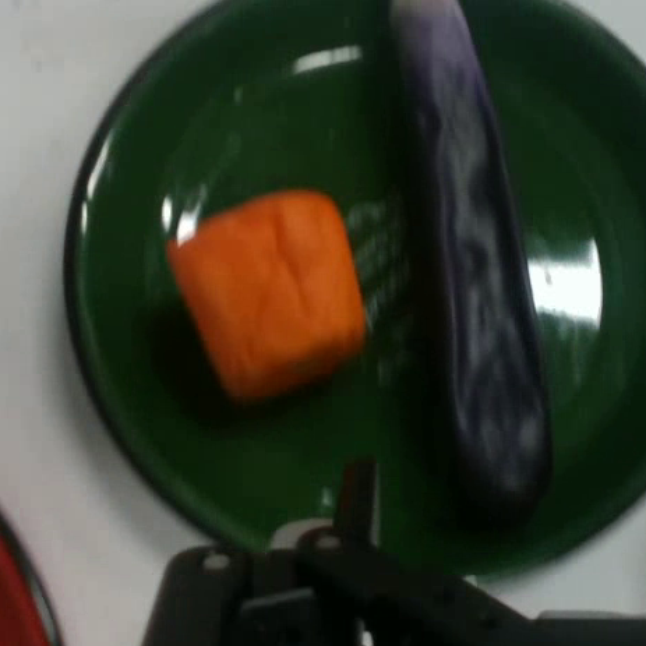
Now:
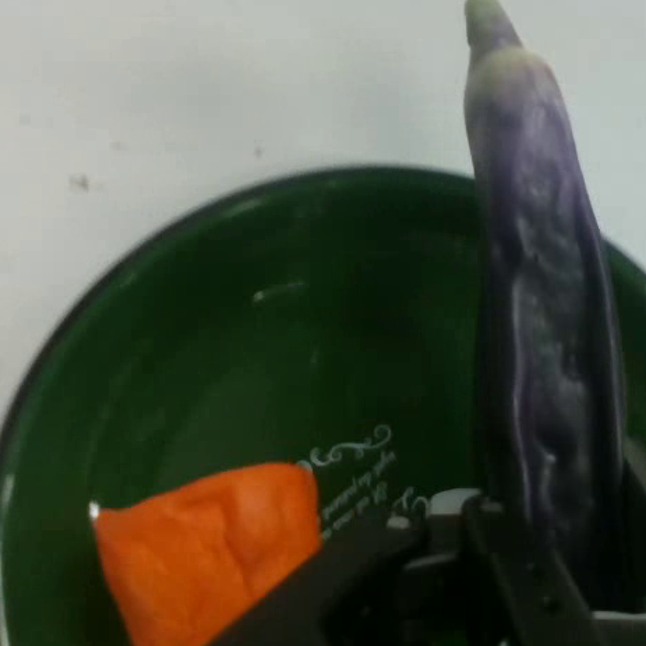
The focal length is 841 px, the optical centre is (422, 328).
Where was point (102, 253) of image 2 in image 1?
[136, 48]
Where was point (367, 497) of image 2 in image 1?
[386, 251]
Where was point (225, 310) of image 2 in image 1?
[250, 92]
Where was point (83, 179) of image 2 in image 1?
out of view
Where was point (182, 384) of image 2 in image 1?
[218, 157]
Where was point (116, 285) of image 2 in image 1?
[156, 64]
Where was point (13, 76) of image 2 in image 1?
out of view
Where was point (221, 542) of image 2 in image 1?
[274, 251]
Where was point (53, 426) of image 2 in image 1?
[115, 186]
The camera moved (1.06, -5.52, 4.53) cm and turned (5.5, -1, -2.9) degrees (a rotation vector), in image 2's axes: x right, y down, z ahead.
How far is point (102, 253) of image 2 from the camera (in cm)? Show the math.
In image 1: (136, 48)
Lens distortion: small
With the camera's turn undone = (136, 48) rotated by (-5.5, 1, 2.9) degrees = (172, 123)
Parallax in y = 123 - 253 = -130 px
Pixels from centre = 123 - 328 = -205 px
Depth = (focal length * move down - pixels from centre * move ahead) / parallax = (841 * (-5.52) - (-205) * 4.53) / (-130) = (-4642.32 - (-928.65)) / (-130) = -3713.67 / (-130) = 28.6 cm
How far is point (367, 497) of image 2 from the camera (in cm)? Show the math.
In image 1: (386, 251)
Lens distortion: small
With the camera's turn undone = (386, 251) rotated by (-5.5, 1, 2.9) degrees = (403, 331)
Parallax in y = 331 - 497 = -166 px
Pixels from centre = 331 - 328 = 3 px
Depth = (focal length * move down - pixels from centre * move ahead) / parallax = (841 * (-5.52) - 3 * 4.53) / (-166) = (-4642.32 - 13.59) / (-166) = -4655.91 / (-166) = 28.0 cm
